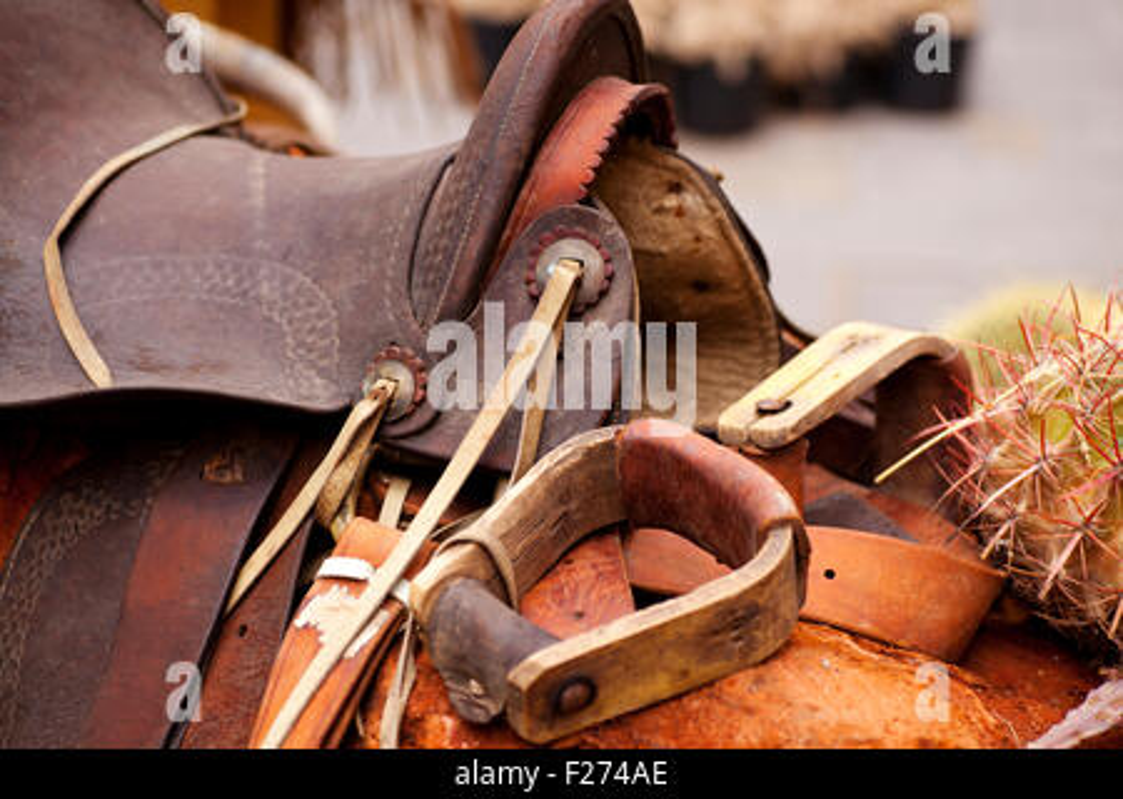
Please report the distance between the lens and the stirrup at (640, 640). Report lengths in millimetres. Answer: Around 636 mm.
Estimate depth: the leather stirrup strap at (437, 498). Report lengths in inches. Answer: About 28.4 in from the camera.
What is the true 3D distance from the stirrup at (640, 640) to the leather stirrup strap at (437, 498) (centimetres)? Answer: 12.1 cm or so.
